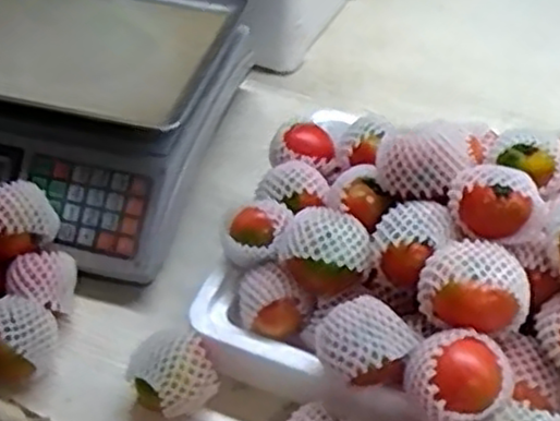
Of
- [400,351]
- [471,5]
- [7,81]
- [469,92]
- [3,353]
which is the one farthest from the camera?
[471,5]

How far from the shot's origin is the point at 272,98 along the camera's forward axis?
2.950 feet

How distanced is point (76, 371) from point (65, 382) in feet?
0.040

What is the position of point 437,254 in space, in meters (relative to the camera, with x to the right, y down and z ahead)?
(0.108, 0.031, 0.546)

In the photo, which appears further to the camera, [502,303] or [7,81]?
[7,81]

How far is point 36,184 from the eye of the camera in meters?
0.668

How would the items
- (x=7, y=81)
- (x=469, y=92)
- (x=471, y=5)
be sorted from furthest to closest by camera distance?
(x=471, y=5)
(x=469, y=92)
(x=7, y=81)

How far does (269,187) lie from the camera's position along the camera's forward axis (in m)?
0.649

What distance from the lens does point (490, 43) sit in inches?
39.89

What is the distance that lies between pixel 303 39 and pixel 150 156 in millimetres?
333

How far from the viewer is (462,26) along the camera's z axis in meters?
1.031

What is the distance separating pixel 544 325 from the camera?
1.801ft

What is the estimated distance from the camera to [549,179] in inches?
24.28

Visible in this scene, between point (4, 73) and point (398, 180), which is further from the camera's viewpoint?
point (4, 73)

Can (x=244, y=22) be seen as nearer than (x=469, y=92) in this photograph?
Yes

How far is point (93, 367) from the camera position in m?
0.617

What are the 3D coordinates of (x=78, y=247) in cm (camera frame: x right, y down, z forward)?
(-17.5, 3.2, 67.6)

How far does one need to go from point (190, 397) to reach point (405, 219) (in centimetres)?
20.5

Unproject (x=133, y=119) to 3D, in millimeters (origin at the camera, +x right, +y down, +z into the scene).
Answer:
(-131, -81, 694)

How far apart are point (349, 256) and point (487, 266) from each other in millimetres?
101

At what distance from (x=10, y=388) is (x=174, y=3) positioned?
1.465ft

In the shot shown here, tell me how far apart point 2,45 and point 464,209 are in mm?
510

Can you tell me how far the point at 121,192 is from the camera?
2.202 ft
